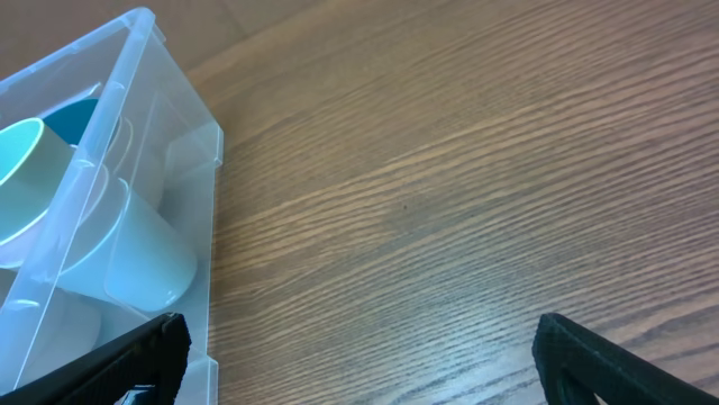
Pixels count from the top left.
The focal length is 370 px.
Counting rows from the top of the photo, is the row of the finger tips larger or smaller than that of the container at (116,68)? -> The row number is larger for the finger tips.
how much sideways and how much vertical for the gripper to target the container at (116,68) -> Aiming the tool tip at the container without moving forward requires 17.0 centimetres left and 5.1 centimetres up.
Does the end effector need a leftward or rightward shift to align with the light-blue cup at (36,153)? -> To grasp the light-blue cup at (36,153), the jaws have to slide left.
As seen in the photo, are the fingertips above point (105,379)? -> Yes.
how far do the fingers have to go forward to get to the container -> Looking down the gripper's axis, the fingertips are behind the container by 19.6 centimetres.
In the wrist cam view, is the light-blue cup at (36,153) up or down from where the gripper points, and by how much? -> According to the wrist camera, the light-blue cup at (36,153) sits relative to the claw's center line at 1.8 centimetres up.
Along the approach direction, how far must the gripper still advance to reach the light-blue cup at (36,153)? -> Projected onto the approach axis, the distance from the fingertips to the light-blue cup at (36,153) comes to 10.2 centimetres.
